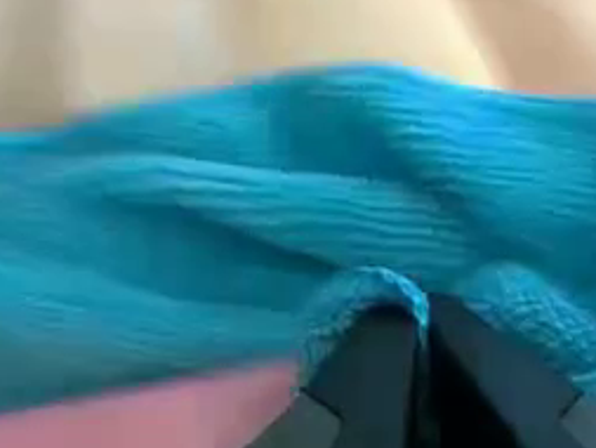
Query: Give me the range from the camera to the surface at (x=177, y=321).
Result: 0.131 m
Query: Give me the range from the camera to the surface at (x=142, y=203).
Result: 0.137 m
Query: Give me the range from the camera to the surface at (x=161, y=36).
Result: 0.182 m
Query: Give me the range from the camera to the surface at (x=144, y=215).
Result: 0.137 m
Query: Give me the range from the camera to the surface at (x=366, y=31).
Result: 0.180 m
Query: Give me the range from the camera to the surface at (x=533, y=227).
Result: 0.125 m
